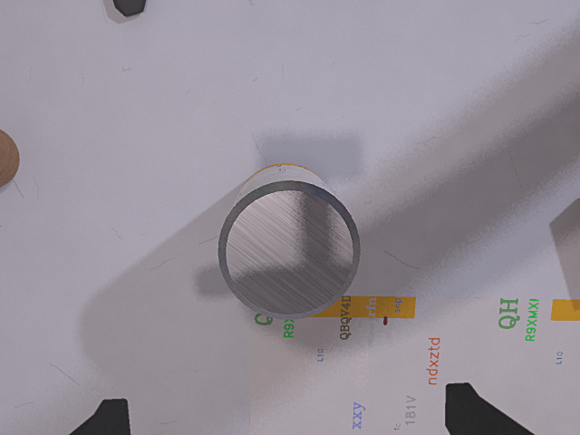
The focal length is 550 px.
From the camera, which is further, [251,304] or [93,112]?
[93,112]

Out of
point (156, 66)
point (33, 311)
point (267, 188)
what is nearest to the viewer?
point (267, 188)

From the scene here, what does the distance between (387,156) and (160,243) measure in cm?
16.4

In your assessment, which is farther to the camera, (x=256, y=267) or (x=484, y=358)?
(x=484, y=358)

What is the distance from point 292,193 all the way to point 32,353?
25.0cm

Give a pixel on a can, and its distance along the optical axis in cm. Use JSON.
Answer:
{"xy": [288, 244], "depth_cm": 24.7}

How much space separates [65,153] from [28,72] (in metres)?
0.056

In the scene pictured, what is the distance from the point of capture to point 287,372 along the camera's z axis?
38.8 cm

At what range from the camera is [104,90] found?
13.86 inches

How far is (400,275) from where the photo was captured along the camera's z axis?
378 millimetres

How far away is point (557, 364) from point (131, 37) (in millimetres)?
370

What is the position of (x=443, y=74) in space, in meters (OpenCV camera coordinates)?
(0.100, -0.093, 0.356)

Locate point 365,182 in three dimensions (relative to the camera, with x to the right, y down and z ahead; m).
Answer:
(0.051, -0.023, 0.367)

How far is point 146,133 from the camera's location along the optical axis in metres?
0.357

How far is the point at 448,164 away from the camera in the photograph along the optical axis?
0.366 m

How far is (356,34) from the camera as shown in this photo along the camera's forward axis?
0.351 metres

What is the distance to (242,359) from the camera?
0.385 m

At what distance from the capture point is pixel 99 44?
347 mm
